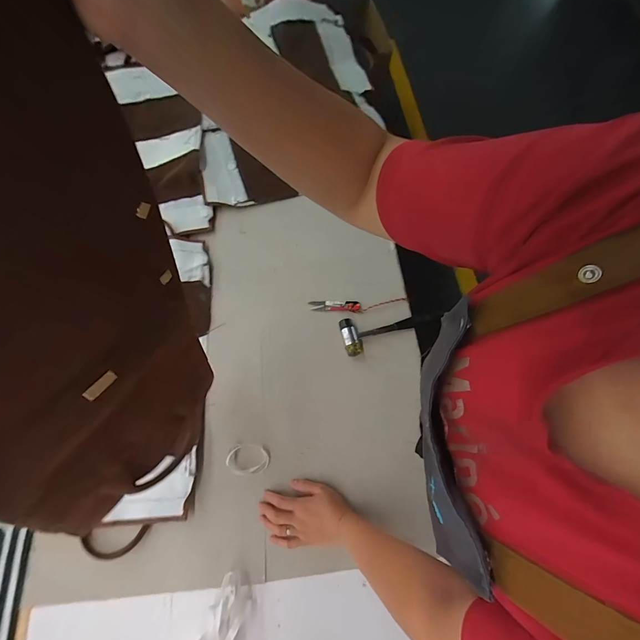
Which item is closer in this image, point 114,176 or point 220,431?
point 114,176

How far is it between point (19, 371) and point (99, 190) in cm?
16.1

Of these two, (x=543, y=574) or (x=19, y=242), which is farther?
(x=19, y=242)

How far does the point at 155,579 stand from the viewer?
1.562 ft

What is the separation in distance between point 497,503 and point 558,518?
36 mm

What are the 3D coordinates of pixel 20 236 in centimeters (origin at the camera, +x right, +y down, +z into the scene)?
(-24.2, -6.7, 26.3)

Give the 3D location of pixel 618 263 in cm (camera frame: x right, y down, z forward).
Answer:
(16.2, -3.0, 17.4)

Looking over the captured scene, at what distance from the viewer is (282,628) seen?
46.1cm

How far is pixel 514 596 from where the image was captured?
0.185 metres

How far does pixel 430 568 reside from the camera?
33.4 cm

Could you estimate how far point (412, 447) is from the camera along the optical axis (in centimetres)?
53.9

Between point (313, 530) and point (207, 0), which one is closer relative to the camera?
point (207, 0)

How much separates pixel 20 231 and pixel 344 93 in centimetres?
79.6

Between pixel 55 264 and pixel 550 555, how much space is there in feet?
1.341

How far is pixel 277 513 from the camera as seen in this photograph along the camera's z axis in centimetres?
49.0

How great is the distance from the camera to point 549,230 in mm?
189

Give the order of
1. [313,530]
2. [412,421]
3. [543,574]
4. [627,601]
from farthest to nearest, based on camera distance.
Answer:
[412,421], [313,530], [543,574], [627,601]

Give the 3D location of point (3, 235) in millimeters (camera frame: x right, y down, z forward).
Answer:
(-251, -66, 258)

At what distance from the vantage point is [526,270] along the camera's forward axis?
21.0 centimetres

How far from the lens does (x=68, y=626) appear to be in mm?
468

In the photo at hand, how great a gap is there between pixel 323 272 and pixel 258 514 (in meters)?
0.463

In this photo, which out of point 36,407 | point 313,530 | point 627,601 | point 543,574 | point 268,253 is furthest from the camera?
point 268,253

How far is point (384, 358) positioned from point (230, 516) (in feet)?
1.234
